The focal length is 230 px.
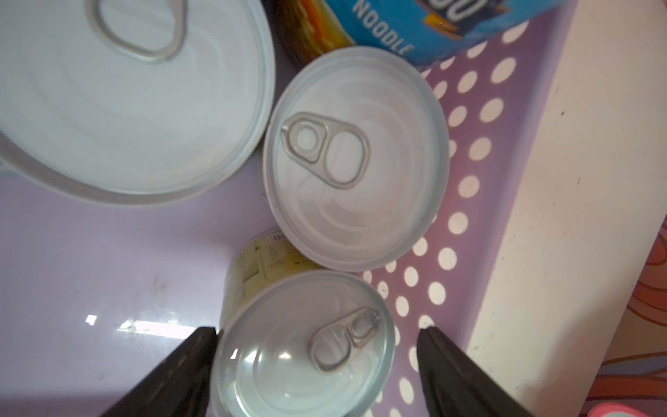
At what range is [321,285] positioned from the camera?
0.284ft

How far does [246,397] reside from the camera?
0.275ft

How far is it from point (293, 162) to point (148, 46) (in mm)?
47

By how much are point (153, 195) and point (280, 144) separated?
0.040 m

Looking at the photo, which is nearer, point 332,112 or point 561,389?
point 332,112

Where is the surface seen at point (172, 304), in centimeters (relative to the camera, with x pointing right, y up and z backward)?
(-8.4, -5.0, -12.9)

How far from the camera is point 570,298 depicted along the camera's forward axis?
26.1cm

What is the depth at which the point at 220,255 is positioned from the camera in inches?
5.23

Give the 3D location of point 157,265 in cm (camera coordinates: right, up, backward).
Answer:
(-8.8, -2.8, -12.4)

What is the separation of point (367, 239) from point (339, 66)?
0.058 m

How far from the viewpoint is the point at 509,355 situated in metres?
0.241

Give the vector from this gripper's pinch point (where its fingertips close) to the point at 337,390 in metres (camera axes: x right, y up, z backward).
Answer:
(0.005, -0.020, -0.002)

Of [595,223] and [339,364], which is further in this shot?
[595,223]

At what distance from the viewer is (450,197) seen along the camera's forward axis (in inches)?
3.83

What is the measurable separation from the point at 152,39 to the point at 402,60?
7.6cm

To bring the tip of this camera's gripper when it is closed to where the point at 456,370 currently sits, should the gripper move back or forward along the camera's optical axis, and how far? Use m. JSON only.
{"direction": "back", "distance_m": 0.018}

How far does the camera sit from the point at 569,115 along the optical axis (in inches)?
8.27

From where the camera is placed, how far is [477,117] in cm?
9.2

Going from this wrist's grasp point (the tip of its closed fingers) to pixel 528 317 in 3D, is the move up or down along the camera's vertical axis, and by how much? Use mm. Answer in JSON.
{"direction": "down", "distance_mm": 55}

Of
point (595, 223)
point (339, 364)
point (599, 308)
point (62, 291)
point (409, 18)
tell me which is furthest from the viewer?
point (599, 308)

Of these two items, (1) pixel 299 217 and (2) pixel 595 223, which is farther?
(2) pixel 595 223

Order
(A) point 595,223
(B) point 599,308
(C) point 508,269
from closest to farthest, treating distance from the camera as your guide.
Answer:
(C) point 508,269 → (A) point 595,223 → (B) point 599,308

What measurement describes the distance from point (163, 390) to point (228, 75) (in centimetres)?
8.6

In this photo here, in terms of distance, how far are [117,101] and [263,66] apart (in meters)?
0.039

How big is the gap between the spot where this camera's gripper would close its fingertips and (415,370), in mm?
44

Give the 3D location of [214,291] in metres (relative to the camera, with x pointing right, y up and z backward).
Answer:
(-0.063, -0.045, -0.135)

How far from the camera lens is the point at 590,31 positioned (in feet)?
0.660
